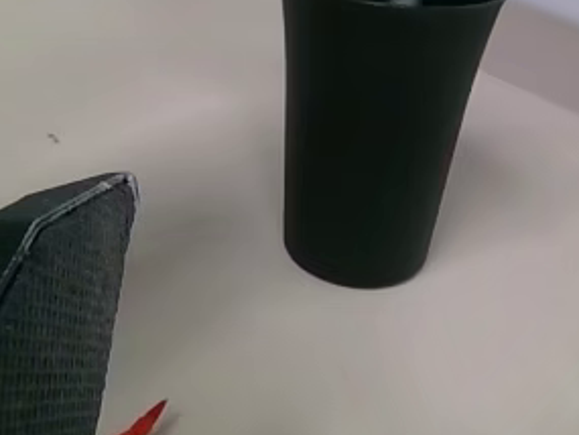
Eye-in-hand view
<question>Check whether the spot at pixel (159, 405) lies at a greater depth than the spot at pixel (84, 275). Reply YES or NO.</question>
<answer>YES.</answer>
<question>Distance of the spot at pixel (90, 216) from the lens? (Unit: inches)</question>
<answer>3.5 inches.</answer>
<question>Figure out the depth difference between the spot at pixel (555, 135) and the closer spot at pixel (206, 405)
(Unit: inches)</question>
<answer>8.1 inches.</answer>
